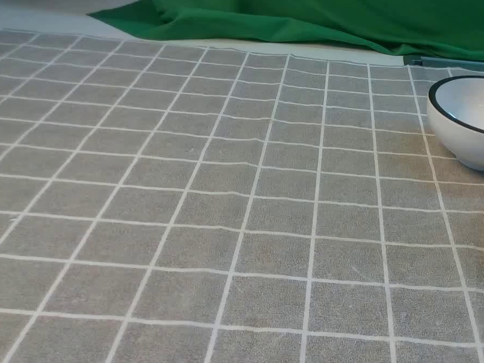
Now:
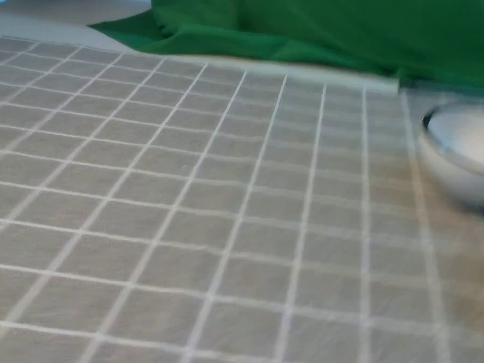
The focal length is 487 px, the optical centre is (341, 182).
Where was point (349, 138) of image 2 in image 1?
[356, 113]
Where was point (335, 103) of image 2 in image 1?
[339, 80]
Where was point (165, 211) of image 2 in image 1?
[177, 194]
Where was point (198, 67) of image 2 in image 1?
[200, 50]
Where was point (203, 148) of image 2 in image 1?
[210, 131]
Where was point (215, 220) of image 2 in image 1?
[229, 200]
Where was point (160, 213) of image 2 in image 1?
[173, 197]
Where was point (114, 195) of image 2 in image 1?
[125, 181]
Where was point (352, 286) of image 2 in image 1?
[371, 256]
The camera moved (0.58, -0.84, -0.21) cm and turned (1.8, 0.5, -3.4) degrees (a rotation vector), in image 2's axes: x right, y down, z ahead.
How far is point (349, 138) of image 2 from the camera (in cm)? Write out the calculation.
Same point in image 1: (356, 113)
Lens distortion: small
Corrected for the turn = (356, 113) rotated by (-1.8, -0.5, 3.4) degrees = (355, 129)
Disparity in y = 129 - 138 = -9 px, too small to triangulate
Depth: about 48.1 cm
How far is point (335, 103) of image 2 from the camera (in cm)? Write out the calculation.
Same point in image 1: (339, 80)
Lens distortion: small
Corrected for the turn = (339, 80) rotated by (-1.8, -0.5, 3.4) degrees = (340, 96)
Disparity in y = 96 - 103 = -7 px, too small to triangulate
Depth: about 54.0 cm
